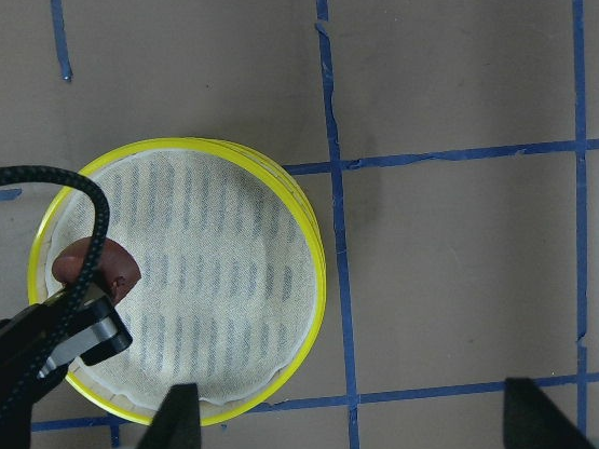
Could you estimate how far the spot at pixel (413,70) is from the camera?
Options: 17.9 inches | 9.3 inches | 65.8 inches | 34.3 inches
17.9 inches
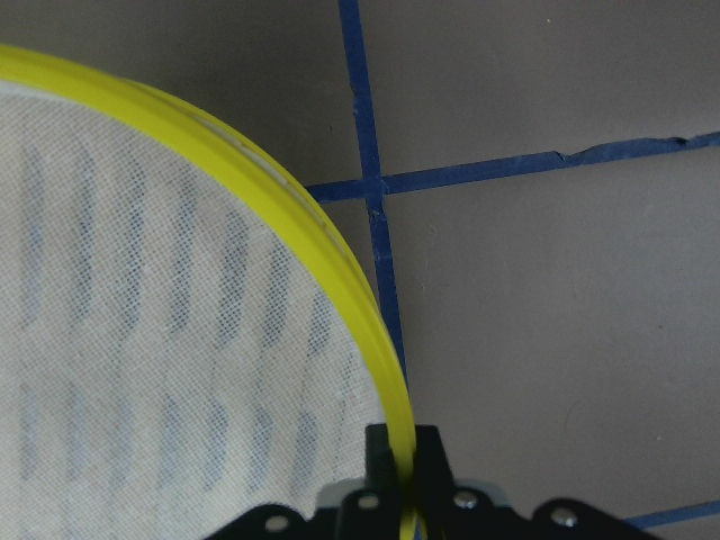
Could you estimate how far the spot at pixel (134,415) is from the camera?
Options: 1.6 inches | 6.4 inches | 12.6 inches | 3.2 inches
6.4 inches
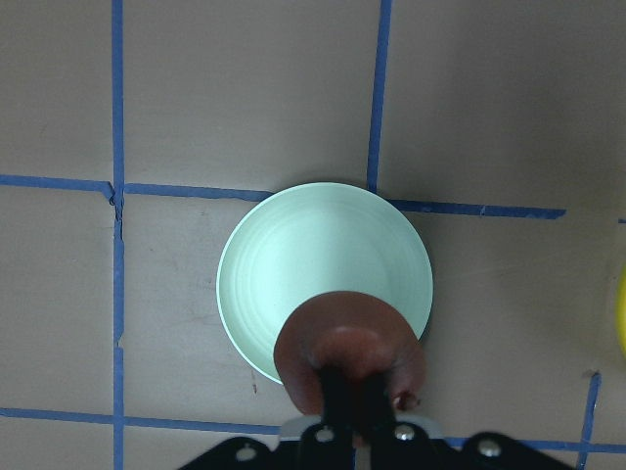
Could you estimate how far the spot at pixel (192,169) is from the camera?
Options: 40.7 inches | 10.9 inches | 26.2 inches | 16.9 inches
16.9 inches
